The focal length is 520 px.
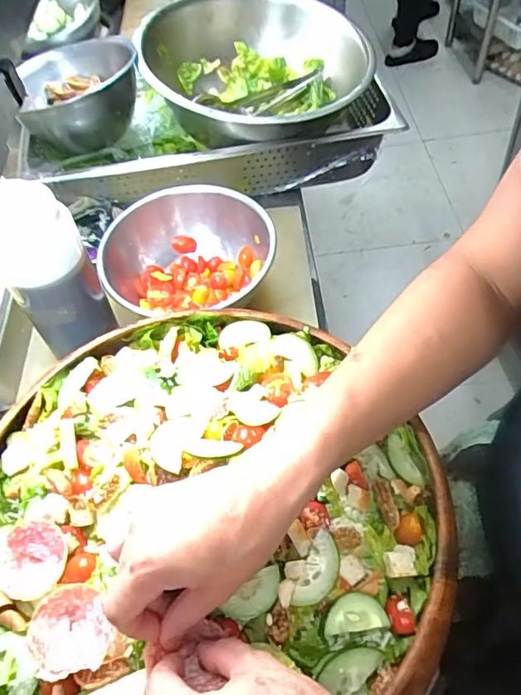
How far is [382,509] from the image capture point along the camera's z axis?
38.0 cm

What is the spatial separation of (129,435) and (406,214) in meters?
1.77

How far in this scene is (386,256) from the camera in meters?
1.84

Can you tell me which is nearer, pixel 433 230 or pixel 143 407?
pixel 143 407

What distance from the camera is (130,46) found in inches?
28.08

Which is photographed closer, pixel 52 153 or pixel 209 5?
pixel 52 153

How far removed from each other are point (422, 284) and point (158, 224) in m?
0.37

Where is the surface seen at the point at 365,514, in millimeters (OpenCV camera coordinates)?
(77, 122, 377)

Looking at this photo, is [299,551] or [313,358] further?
[313,358]

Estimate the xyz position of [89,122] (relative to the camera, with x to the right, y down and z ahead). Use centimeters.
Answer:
(-22.3, -29.3, 67.0)

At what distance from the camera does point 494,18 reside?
234.5 cm

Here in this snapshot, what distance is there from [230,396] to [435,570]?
196mm

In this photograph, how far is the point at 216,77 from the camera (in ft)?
2.75

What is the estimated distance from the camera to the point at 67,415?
0.43 meters

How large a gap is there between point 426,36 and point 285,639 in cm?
282.5

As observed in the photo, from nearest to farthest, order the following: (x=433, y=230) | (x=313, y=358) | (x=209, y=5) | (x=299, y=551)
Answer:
(x=299, y=551) < (x=313, y=358) < (x=209, y=5) < (x=433, y=230)

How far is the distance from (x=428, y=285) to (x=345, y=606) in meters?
0.23

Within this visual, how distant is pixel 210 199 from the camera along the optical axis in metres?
0.62

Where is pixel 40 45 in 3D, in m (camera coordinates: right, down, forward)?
(-0.379, -0.520, 0.885)

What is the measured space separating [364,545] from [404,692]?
86 mm

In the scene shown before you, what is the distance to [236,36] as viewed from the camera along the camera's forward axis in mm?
832

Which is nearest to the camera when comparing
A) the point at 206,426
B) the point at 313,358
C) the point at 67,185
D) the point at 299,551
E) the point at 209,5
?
the point at 299,551

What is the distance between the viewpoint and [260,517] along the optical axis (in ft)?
0.99
